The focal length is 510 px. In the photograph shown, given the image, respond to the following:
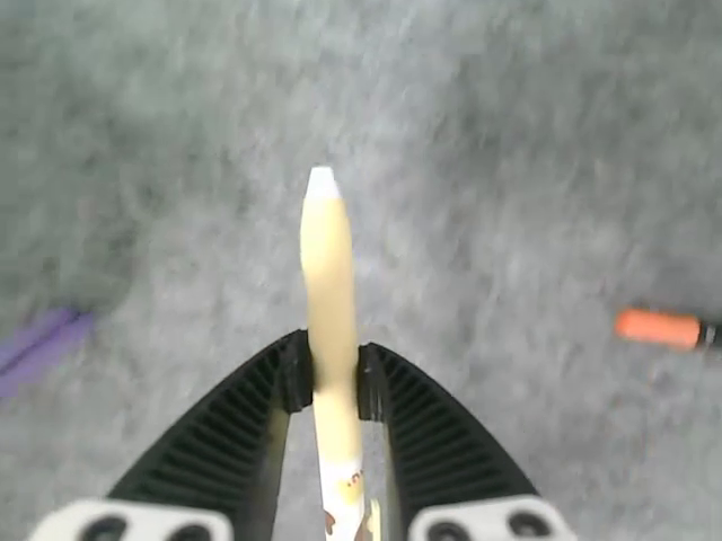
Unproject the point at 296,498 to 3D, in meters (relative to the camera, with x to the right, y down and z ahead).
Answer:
(-0.034, 0.101, 0.227)

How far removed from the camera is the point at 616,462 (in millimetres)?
215

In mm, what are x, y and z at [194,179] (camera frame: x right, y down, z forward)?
(-58, -30, 166)

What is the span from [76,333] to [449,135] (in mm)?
151

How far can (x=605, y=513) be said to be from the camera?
0.748ft

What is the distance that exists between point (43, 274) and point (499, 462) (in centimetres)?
17.0

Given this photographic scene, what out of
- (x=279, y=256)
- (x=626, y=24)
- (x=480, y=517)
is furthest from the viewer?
(x=279, y=256)

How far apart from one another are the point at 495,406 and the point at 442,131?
0.111 m

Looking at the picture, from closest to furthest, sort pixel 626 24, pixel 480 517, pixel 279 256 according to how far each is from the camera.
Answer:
1. pixel 480 517
2. pixel 626 24
3. pixel 279 256

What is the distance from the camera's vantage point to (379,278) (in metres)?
0.181

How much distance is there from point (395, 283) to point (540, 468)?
10.8 centimetres

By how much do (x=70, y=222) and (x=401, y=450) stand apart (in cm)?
14.3

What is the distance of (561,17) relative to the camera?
145 millimetres

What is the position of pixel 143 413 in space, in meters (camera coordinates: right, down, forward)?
(-0.092, 0.057, 0.207)

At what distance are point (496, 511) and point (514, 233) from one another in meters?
0.113

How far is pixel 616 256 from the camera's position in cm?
17.6

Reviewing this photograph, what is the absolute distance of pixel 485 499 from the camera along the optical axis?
0.081 metres

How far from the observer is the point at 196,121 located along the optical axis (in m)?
0.158

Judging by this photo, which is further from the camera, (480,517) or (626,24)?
(626,24)

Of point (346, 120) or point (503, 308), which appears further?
point (503, 308)

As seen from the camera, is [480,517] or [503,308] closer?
[480,517]

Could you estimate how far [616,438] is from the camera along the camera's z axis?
0.210m

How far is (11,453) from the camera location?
0.715 ft
